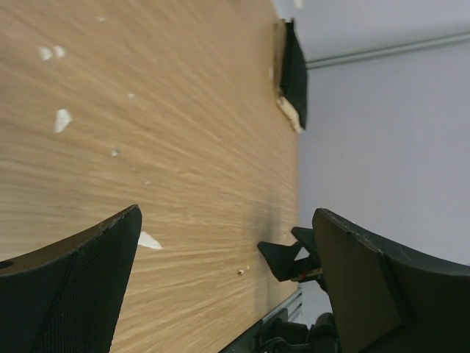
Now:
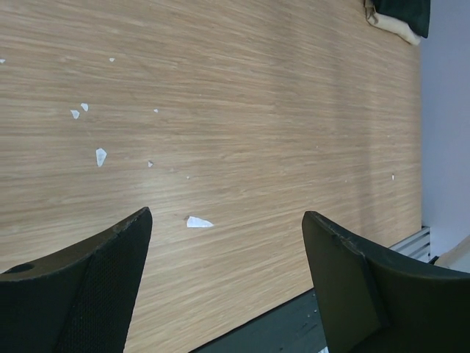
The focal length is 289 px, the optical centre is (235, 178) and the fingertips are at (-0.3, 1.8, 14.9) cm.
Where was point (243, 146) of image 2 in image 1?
[196, 168]
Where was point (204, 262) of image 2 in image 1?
[147, 294]
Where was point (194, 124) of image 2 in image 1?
[161, 127]
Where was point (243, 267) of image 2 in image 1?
[181, 307]
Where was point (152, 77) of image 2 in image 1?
[133, 59]
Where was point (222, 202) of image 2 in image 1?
[173, 223]
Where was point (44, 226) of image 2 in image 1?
out of view
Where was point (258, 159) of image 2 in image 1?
[205, 185]
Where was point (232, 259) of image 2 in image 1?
[173, 295]
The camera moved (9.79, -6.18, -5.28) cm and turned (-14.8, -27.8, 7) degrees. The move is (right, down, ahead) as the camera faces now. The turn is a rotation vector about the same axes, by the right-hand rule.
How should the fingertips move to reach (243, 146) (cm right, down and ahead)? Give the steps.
In image 1: (196, 168)
Lens distortion: small
With the camera's turn undone = (196, 168) rotated by (14.8, 27.8, -7) degrees = (337, 83)
Parallax in x = 337 - 243 = 94 px
Pixels from centre = 337 - 235 = 102 px
Depth = (focal length * move right - pixels from centre * move ahead) / parallax = (289 * 9.79 - 102 * (-5.28)) / 94 = (2829.31 - (-538.56)) / 94 = 3367.87 / 94 = 35.8 cm
Right of the camera = (x - centre x) * depth / focal length = (243 - 235) * 35.8 / 289 = 1.0 cm
Down from the camera = (y - centre y) * depth / focal length = (146 - 178) * 35.8 / 289 = -4.0 cm
From the fingertips = (right, down, depth) - fingertips = (1.0, -4.0, 35.8) - (-0.3, 1.8, 14.9) = (1.3, -5.8, 20.9) cm
Between the fingers? no
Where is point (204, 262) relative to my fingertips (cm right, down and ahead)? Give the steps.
In image 1: (147, 294)
Lens distortion: small
With the camera's turn undone = (147, 294) rotated by (14.8, 27.8, -7) degrees = (301, 212)
Parallax in x = 301 - 204 = 97 px
Pixels from centre = 301 - 235 = 66 px
Depth = (focal length * move right - pixels from centre * move ahead) / parallax = (289 * 9.79 - 66 * (-5.28)) / 97 = (2829.31 - (-348.48)) / 97 = 3177.79 / 97 = 32.8 cm
Right of the camera = (x - centre x) * depth / focal length = (204 - 235) * 32.8 / 289 = -3.5 cm
Down from the camera = (y - centre y) * depth / focal length = (262 - 178) * 32.8 / 289 = 9.5 cm
From the fingertips = (right, down, depth) - fingertips = (-3.5, 9.5, 32.8) - (-0.3, 1.8, 14.9) = (-3.2, 7.7, 17.9) cm
Between the fingers? no
